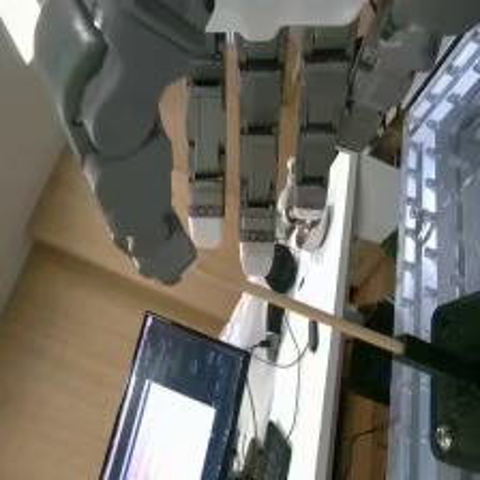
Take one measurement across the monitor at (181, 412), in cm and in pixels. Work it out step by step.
Actual size ≈ 31.6 cm
Edges: (125, 396), (234, 427)
Size in pixels = √((234 - 125)² + (427 - 396)²) = 113 px
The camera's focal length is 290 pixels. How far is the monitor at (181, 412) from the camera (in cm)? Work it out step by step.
Depth = focal length · actual size / size in pixels = 290 · 31.6 / 113 = 81.1 cm
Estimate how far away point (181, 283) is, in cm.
242.8
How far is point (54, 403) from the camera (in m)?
2.22
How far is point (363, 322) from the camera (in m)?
0.93
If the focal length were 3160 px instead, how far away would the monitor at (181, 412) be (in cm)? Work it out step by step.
Depth = focal length · actual size / size in pixels = 3160 · 31.6 / 113 = 883.7 cm
